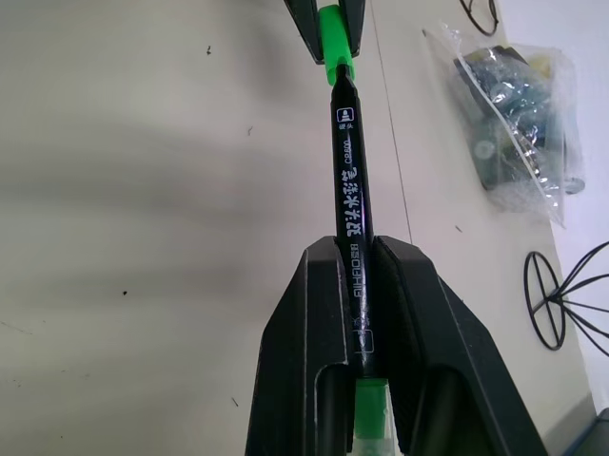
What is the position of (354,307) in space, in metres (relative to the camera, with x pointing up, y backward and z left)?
(-0.017, -0.082, -0.012)

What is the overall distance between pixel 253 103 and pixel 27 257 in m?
0.15

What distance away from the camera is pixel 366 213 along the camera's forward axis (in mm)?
95

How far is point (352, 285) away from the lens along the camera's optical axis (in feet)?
0.28

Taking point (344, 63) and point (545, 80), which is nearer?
point (344, 63)

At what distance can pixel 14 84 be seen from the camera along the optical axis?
149 mm

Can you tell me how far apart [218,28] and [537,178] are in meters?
0.36

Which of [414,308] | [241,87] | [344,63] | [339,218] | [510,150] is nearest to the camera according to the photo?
[414,308]

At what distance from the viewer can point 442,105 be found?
0.42m

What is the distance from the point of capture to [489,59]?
0.40 m

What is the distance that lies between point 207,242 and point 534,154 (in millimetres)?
421

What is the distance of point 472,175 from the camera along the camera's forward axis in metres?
0.43

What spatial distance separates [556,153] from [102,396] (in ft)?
1.70

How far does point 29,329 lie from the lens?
0.14 metres

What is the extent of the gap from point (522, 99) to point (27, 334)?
48.8 centimetres

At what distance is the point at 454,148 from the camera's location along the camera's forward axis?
415 mm

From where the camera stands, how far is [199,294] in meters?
0.18

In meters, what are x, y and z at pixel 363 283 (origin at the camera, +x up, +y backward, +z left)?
(-0.013, -0.085, -0.014)

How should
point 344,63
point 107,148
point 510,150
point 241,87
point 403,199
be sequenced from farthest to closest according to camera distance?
point 510,150 → point 403,199 → point 241,87 → point 107,148 → point 344,63

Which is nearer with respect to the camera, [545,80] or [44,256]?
[44,256]

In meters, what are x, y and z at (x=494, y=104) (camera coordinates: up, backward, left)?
(0.133, -0.407, -0.210)

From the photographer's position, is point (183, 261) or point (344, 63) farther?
point (183, 261)

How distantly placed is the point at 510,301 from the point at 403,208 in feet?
0.69
